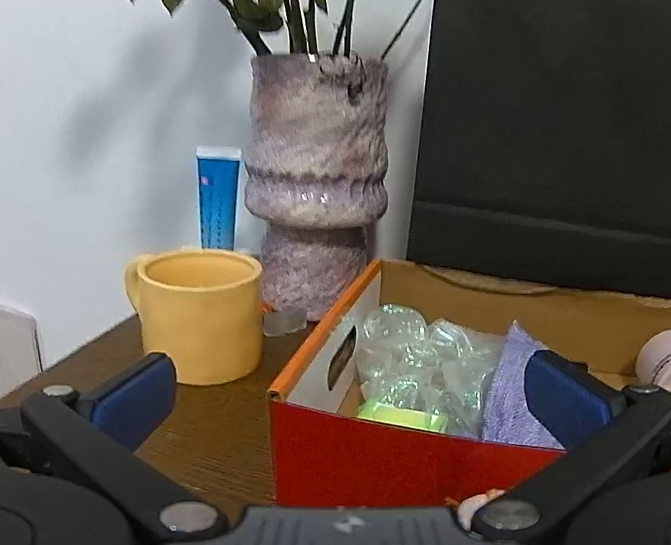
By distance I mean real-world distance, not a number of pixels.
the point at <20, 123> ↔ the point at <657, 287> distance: 83 cm.
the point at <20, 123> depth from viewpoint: 70 cm.
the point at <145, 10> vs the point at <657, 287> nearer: The point at <657, 287>.
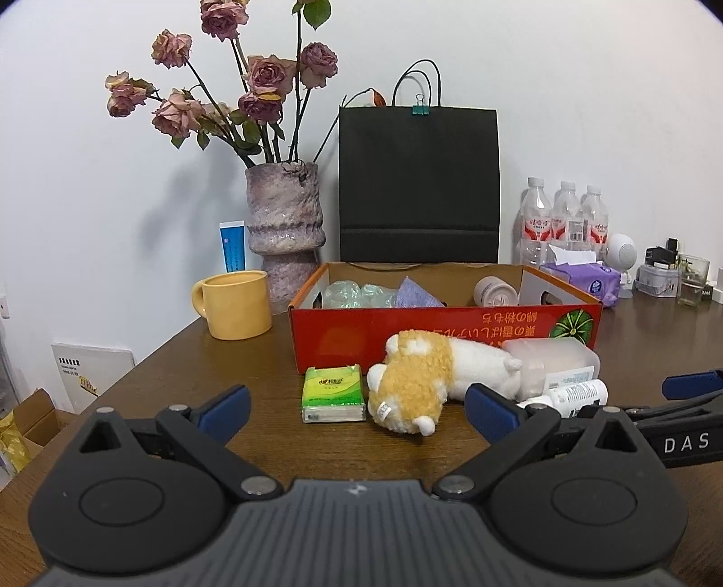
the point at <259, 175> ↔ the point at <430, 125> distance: 28 cm.
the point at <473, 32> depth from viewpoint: 50 cm.
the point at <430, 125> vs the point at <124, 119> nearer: The point at <430, 125>.
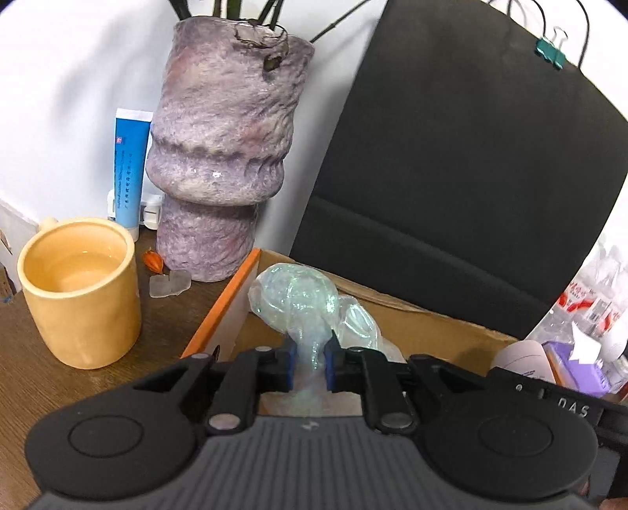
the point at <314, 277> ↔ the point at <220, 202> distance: 12 cm.
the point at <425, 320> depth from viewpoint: 24 cm.
